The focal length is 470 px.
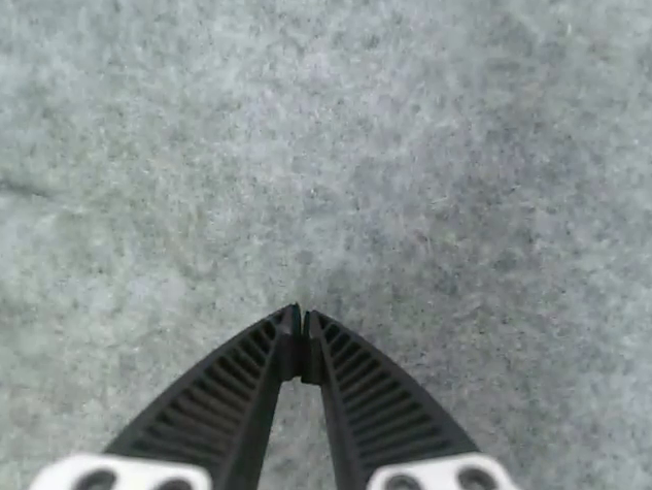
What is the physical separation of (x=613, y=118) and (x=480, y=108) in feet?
0.13

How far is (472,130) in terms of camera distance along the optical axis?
5.53 inches

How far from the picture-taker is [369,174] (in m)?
0.14

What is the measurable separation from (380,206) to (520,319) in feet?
0.17

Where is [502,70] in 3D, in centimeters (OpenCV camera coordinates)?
(5.3, -5.3, 14.3)

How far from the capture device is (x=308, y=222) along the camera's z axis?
0.14 metres

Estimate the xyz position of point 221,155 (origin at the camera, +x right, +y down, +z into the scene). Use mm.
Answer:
(-31, -27, 140)

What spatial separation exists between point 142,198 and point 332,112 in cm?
6.2

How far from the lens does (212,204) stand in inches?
5.44

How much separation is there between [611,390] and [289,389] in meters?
0.09

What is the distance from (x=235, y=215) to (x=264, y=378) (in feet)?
0.18

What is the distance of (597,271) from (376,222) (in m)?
0.07

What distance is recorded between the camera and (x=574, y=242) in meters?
0.14

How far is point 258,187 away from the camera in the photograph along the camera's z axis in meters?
0.14

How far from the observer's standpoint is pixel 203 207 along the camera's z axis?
138mm

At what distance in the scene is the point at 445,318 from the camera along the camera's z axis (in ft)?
0.44

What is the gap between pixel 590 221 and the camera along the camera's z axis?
13.8 cm

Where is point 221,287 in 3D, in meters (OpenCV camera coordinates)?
(-0.030, 0.012, 0.136)
